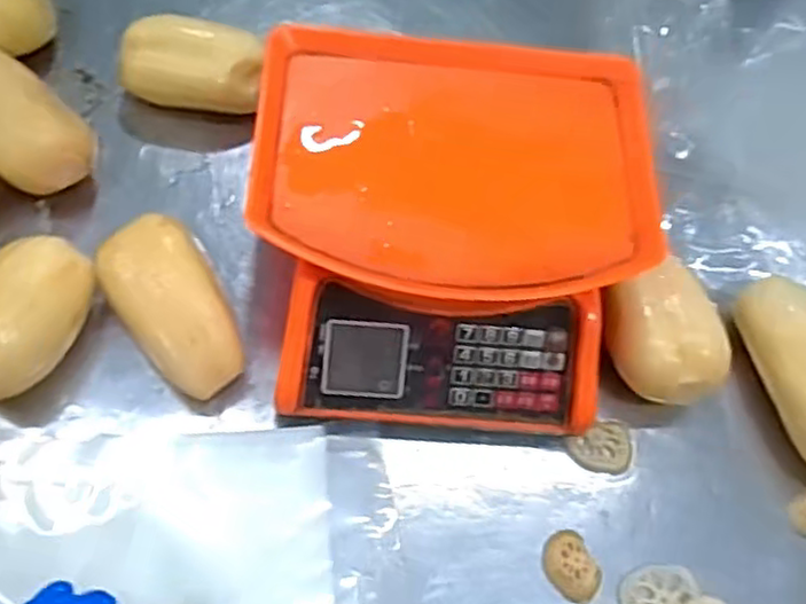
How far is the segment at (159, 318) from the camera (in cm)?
57.4
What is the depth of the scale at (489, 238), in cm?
58.9
